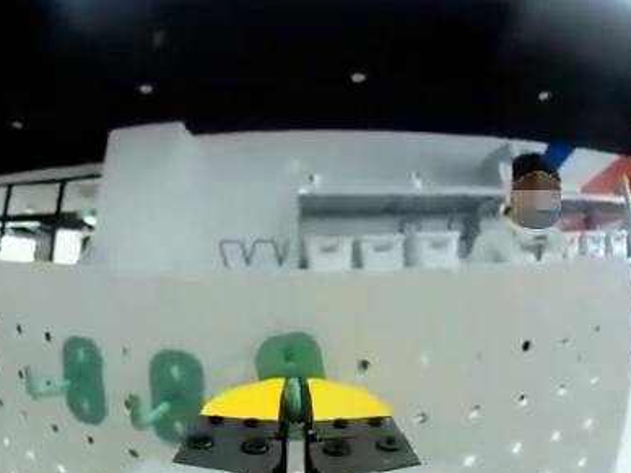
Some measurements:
> Compare the depth of the point at <514, 82> and the point at <208, 13>; which is closer to the camera? Answer in a sentence.
Looking at the point at <514, 82> and the point at <208, 13>, the camera sits closer to the point at <208, 13>.
> Could you estimate how far the point at <272, 252> is from the camera? Answer in a sentence.
Measured from the camera, the point at <272, 252> is 8.5 feet away.
> Report the depth value at the point at <238, 264>. Tell me briefly.
The depth of the point at <238, 264> is 8.4 feet.
> Give me the depth of the point at <462, 138>. Answer in a sentence.
The distance from the camera to the point at <462, 138> is 9.3 feet.
